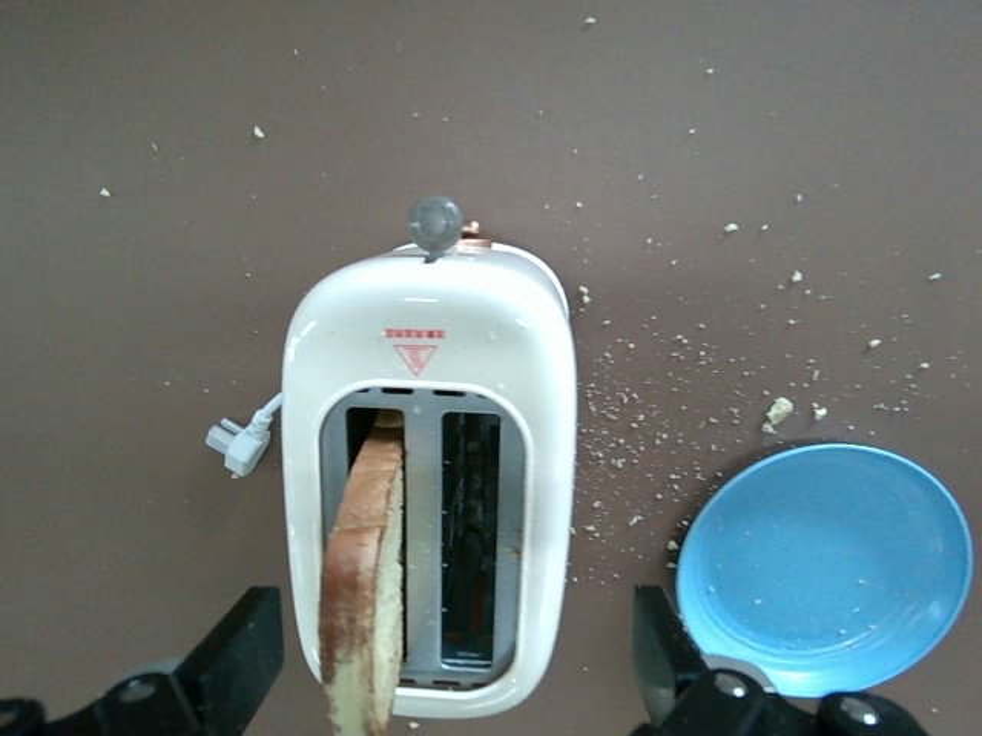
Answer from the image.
Q: The blue plate width? Reply in plain English.
A: Looks like 194 millimeters.
Q: From this vantage point, how far off is the blue plate? Reply in plain English.
A: Estimated at 425 millimeters.
Q: camera to the bread slice distance pls
Reply in plain English.
A: It's about 204 millimeters away.
